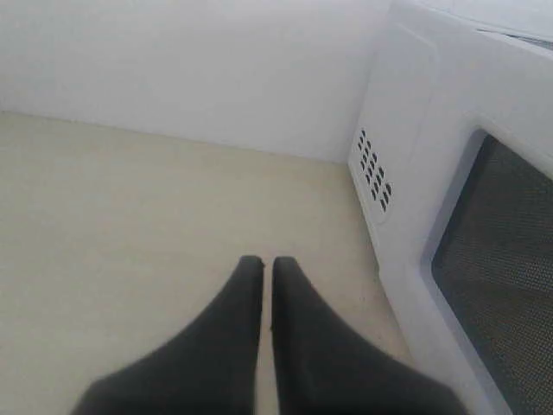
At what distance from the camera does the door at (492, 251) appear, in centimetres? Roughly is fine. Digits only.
28

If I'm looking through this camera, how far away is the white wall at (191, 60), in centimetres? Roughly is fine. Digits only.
61

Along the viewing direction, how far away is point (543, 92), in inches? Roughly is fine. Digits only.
9

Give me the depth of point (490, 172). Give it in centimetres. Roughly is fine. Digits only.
29

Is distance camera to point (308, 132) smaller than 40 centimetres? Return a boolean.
False

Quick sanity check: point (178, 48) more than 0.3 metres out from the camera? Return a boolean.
True

